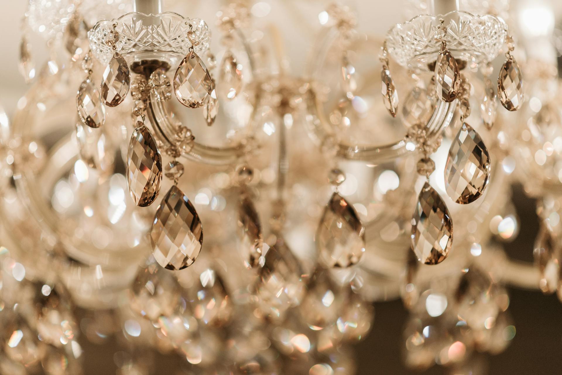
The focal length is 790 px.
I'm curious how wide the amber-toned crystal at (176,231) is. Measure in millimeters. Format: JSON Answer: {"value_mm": 39}
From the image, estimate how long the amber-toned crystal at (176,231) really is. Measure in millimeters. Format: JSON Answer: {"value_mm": 63}
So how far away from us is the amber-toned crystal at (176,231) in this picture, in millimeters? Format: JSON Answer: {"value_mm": 596}
